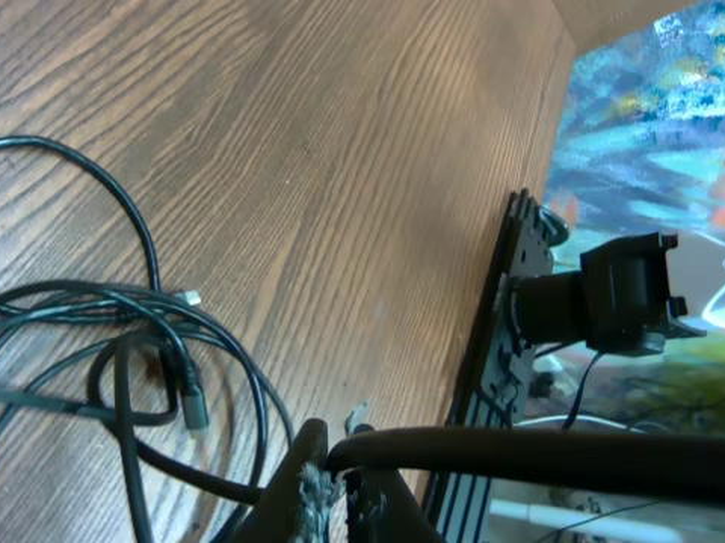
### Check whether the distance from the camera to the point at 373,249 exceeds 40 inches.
No

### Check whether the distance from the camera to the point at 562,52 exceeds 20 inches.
Yes

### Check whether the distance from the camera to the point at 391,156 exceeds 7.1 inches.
Yes

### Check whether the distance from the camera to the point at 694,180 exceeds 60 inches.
No

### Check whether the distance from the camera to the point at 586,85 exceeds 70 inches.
No

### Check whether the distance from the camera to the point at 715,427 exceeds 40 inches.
Yes

